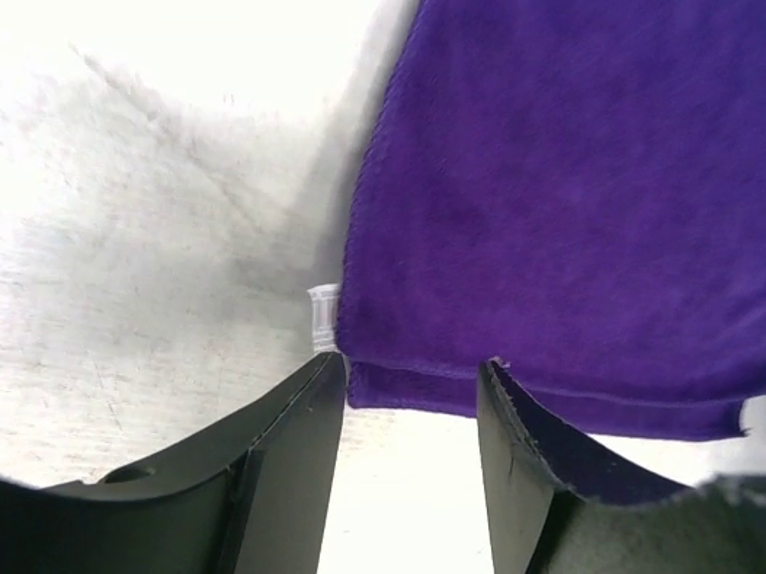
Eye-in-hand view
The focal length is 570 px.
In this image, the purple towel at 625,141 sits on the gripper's right.
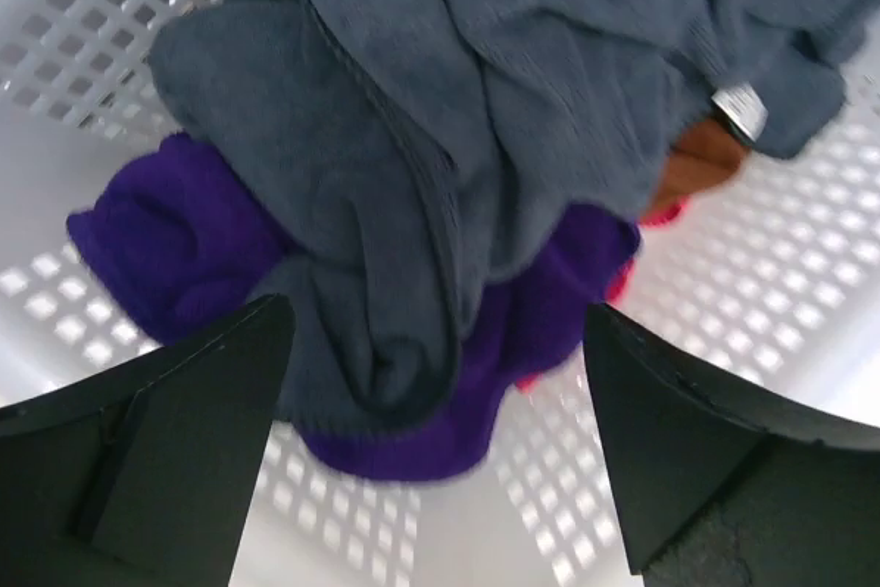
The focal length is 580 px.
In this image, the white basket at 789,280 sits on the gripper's right.
